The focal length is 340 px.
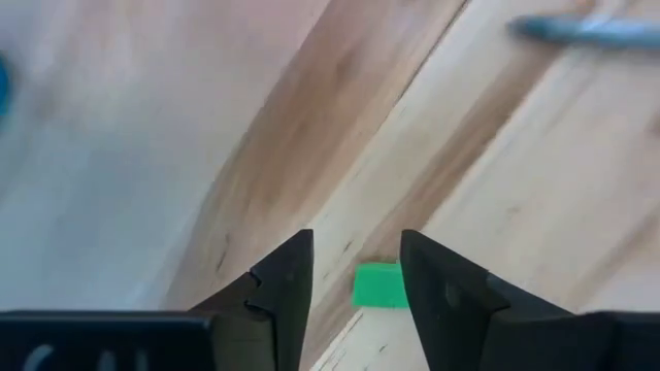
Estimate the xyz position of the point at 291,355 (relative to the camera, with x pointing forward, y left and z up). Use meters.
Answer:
(0.071, 0.009, -0.036)

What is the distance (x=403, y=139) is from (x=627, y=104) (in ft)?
0.326

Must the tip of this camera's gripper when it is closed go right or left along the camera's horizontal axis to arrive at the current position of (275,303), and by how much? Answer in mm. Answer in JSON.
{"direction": "left", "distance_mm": 20}

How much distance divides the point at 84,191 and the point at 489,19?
176 millimetres

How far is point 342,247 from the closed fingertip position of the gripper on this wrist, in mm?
42

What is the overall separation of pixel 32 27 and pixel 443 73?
0.153 metres

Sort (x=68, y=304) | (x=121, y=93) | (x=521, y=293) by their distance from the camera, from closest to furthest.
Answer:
(x=521, y=293), (x=121, y=93), (x=68, y=304)

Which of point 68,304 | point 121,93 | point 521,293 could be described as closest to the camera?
point 521,293

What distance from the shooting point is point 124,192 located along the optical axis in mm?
136

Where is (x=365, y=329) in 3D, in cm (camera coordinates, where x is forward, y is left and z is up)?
(16.3, -1.6, -6.9)

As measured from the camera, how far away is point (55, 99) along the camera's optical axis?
0.125 meters

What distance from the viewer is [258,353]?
0.047m

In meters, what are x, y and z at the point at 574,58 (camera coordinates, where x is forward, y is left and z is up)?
(0.136, -0.100, 0.054)

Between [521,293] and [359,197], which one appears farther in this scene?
[359,197]

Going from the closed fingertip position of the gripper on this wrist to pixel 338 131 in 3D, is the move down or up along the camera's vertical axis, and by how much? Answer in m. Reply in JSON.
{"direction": "up", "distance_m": 0.042}

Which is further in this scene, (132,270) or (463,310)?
(132,270)

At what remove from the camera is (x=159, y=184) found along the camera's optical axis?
13.6 cm

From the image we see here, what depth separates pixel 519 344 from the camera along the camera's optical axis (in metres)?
0.052

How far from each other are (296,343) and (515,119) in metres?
0.125

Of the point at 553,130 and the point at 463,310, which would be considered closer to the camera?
the point at 463,310

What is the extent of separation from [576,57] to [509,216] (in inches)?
2.83

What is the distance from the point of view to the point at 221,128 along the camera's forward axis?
13.2 cm

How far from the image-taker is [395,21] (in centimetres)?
12.7

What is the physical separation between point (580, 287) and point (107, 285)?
22.5cm

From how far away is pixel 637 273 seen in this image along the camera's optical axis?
16.7cm

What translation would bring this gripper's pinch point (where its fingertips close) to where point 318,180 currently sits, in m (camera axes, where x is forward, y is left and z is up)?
(0.032, 0.016, 0.022)

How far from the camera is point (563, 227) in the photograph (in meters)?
0.156
